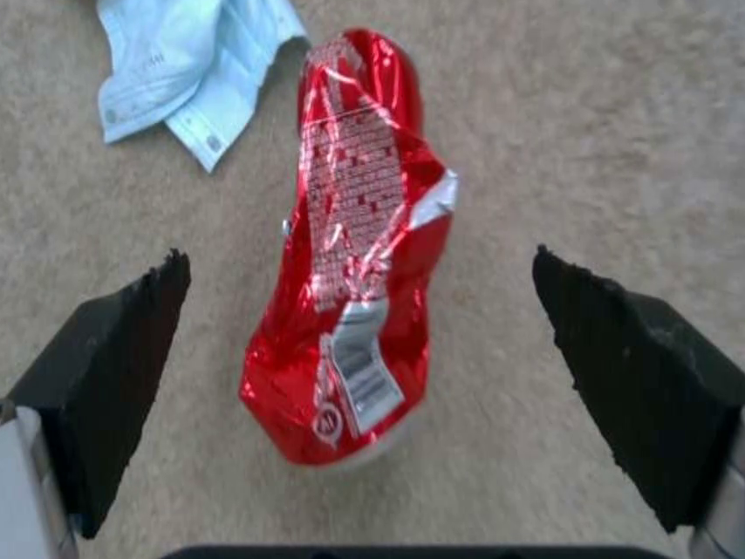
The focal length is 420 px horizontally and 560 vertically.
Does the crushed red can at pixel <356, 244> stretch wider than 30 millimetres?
yep
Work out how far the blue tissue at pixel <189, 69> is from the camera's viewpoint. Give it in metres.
approx. 0.211 metres
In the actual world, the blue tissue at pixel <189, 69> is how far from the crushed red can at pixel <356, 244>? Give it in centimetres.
approx. 13.0 centimetres
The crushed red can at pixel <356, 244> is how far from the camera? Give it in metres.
approx. 0.135 metres
